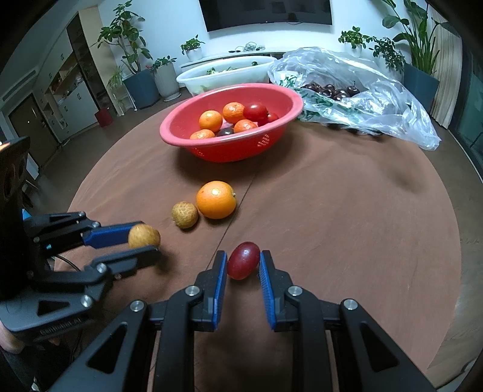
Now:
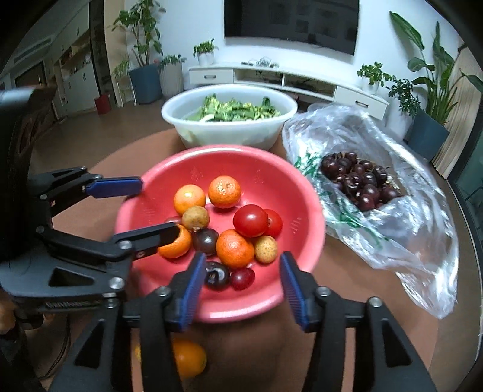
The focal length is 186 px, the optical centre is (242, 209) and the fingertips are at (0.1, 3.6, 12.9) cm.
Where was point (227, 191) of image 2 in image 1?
[236, 108]
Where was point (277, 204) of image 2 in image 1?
[272, 110]
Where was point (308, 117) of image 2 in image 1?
[284, 60]
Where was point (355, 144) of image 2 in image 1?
[325, 73]
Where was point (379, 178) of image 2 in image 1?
[352, 92]
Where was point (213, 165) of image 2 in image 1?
[222, 99]
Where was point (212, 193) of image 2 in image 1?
[225, 112]
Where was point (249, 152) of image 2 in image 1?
[246, 86]
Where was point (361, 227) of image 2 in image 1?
[334, 104]
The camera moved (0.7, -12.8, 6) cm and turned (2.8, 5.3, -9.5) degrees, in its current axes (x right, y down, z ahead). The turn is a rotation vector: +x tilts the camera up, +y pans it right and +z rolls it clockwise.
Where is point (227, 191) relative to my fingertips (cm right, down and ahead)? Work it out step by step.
Same point in image 1: (236, 108)
Lens distortion: too large to triangulate
Depth ≈ 20.7 cm
Right of the camera = (x − centre x) × depth ÷ focal length = (227 − 242) × 20.7 ÷ 186 = -1.7 cm
Down from the camera = (y − centre y) × depth ÷ focal length = (191 − 209) × 20.7 ÷ 186 = -2.0 cm
From the fingertips = (right, down, depth) − fingertips = (-1.7, -2.0, 20.7) − (0.1, 3.6, 12.9) = (-1.8, -5.6, 7.8) cm
Is that point where the fingertips would close? no
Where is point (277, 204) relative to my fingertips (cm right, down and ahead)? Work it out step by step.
Same point in image 1: (272, 110)
Lens distortion: too large to triangulate
Depth ≈ 20.8 cm
Right of the camera = (x − centre x) × depth ÷ focal length = (277 − 242) × 20.8 ÷ 186 = 3.9 cm
Down from the camera = (y − centre y) × depth ÷ focal length = (204 − 209) × 20.8 ÷ 186 = -0.6 cm
From the fingertips = (right, down, depth) − fingertips = (3.9, -0.6, 20.8) − (0.1, 3.6, 12.9) = (3.8, -4.2, 7.9) cm
Is that point where the fingertips would close? no
